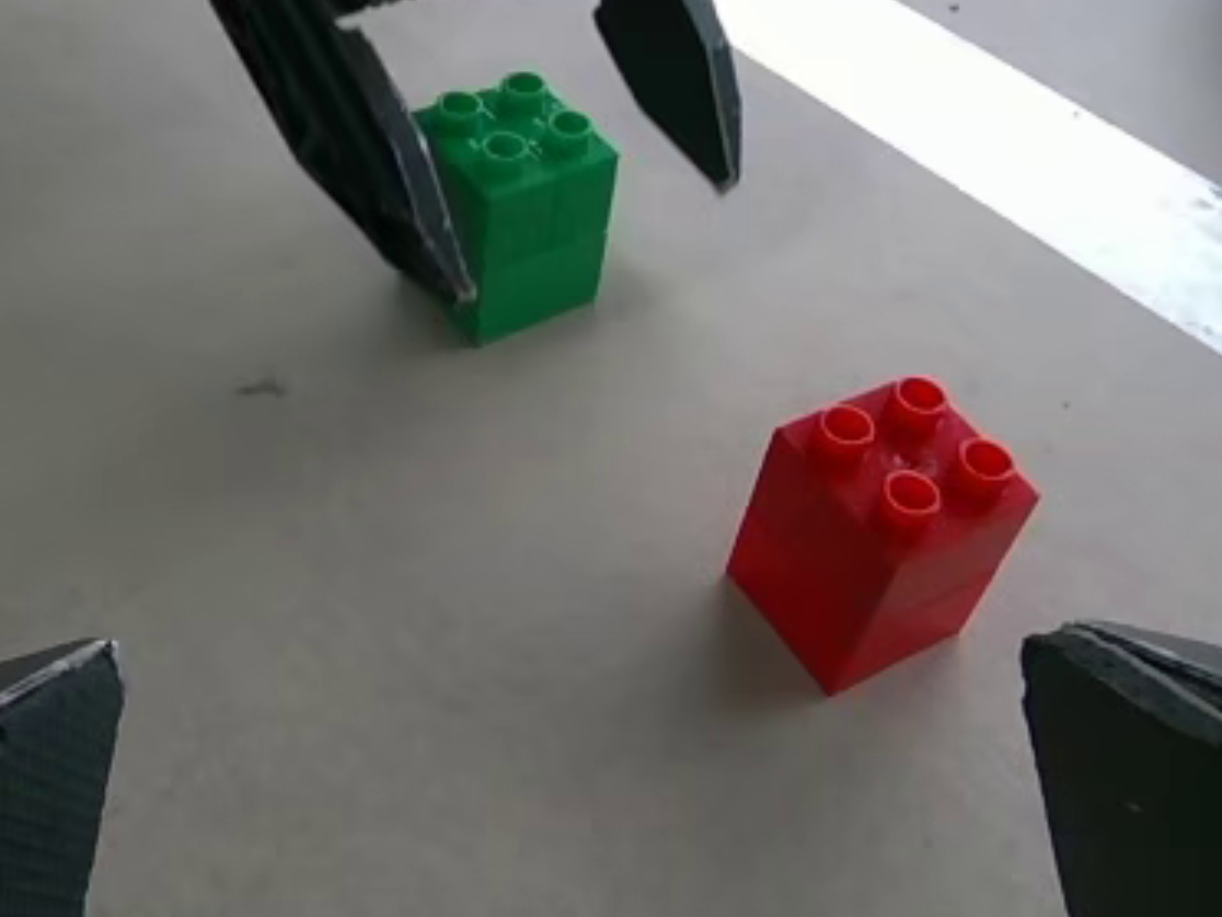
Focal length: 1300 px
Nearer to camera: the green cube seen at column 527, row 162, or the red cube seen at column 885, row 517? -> The closer one is the red cube.
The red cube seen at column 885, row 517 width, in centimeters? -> Around 4.6 cm, I'd say.
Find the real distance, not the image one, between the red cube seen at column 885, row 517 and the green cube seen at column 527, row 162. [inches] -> About 3.9 in.
